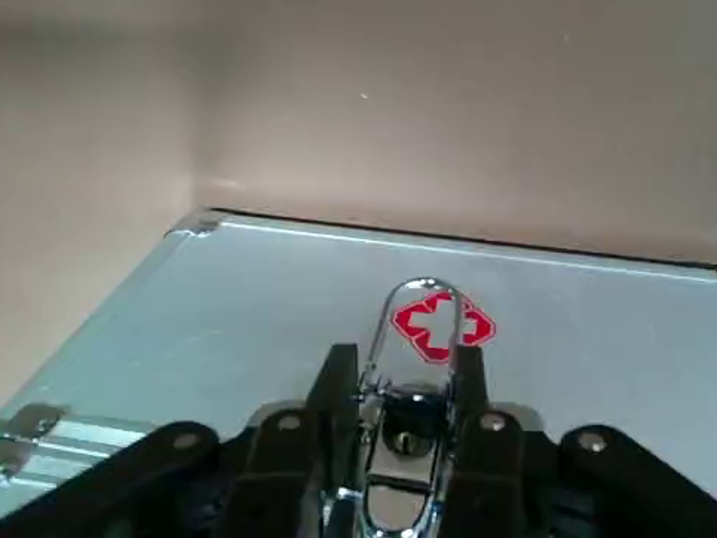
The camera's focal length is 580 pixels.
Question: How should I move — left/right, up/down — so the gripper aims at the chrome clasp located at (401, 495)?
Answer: left: 0 millimetres, then down: 18 millimetres

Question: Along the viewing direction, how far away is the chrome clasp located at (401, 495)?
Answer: ~134 millimetres

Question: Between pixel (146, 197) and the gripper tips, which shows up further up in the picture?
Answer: pixel (146, 197)

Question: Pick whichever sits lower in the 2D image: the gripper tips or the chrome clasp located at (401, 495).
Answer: the chrome clasp located at (401, 495)

